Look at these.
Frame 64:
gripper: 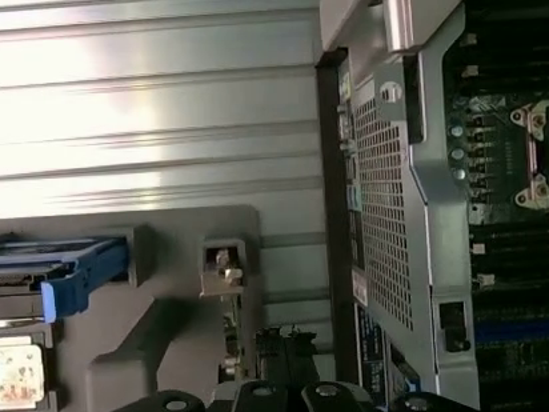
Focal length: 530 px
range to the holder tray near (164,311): 0.343 meters.
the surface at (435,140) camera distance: 0.221 meters.
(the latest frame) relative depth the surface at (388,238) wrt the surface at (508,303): -0.098 meters.
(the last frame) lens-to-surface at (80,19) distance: 0.359 meters.
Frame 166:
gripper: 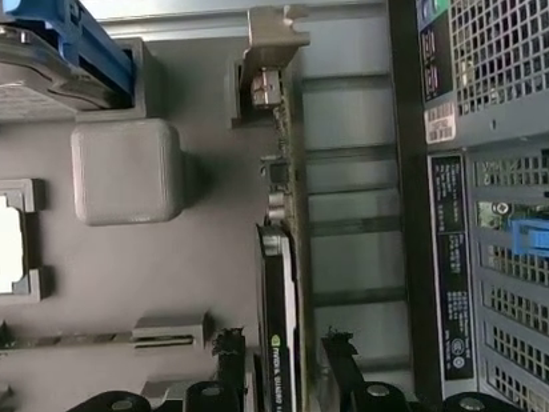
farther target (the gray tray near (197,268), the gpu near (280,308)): The gray tray.
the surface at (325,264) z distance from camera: 0.296 meters.
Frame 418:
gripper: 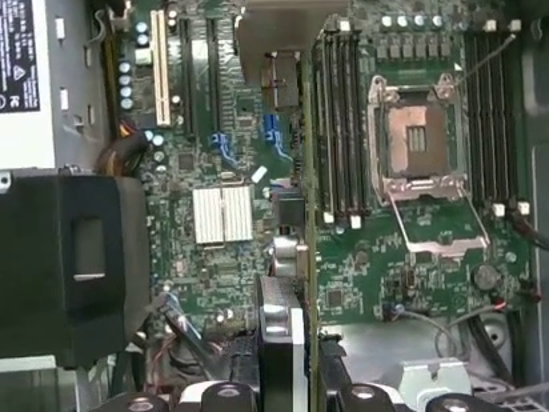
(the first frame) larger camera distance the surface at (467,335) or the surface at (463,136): The surface at (463,136).
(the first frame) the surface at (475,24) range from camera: 0.350 meters.
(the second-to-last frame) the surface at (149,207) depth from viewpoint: 0.143 meters.
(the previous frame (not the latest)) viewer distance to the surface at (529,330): 0.229 meters.
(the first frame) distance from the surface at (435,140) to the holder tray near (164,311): 0.208 meters.
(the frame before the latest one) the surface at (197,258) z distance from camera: 0.286 meters.
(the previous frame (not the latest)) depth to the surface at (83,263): 0.281 meters.
